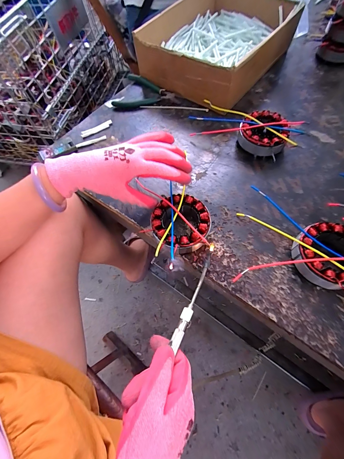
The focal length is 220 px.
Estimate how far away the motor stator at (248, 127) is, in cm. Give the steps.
Endpoints: (190, 134), (297, 146)
Actual size ≈ 20.6 cm
Size in pixels = √((297 - 190)² + (146 - 134)²) = 108 px
Distance from the camera = focal length × actual size / size in pixels = 220 × 20.6 / 108 = 42.0 cm
